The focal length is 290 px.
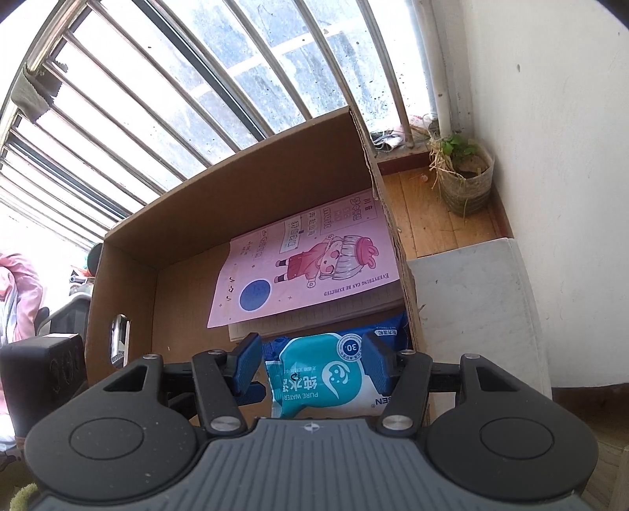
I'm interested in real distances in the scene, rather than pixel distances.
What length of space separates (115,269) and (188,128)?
53.4 centimetres

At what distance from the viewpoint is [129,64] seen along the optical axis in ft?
1.577

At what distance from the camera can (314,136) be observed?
9.45 inches

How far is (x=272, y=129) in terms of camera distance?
754 millimetres

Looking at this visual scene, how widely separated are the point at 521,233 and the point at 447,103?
381mm

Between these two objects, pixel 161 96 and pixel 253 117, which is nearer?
pixel 161 96

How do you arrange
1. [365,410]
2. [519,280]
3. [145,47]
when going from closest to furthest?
[365,410] → [519,280] → [145,47]

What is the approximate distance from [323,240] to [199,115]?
2.042 feet

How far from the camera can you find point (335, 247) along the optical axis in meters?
0.269

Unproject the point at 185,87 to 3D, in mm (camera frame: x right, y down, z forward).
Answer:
(-320, -457, 587)

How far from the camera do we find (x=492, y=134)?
22.92 inches

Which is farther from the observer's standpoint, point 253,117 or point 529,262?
point 253,117

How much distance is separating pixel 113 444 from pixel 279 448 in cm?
3.6

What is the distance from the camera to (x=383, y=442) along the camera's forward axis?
0.051 metres

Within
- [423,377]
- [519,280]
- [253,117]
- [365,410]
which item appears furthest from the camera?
[253,117]

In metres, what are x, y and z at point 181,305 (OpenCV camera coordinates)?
(-0.178, 0.051, 0.371)

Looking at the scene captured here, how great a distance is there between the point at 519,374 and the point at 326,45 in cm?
68.5

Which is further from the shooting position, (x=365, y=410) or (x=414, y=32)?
(x=414, y=32)

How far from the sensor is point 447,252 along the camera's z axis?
25.6 centimetres

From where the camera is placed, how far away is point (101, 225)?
107.4 centimetres

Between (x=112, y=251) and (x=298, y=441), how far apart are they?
1.334 ft

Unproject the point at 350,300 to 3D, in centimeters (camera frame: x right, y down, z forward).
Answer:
(3.4, 2.9, 26.2)

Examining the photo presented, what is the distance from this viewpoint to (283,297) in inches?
10.24
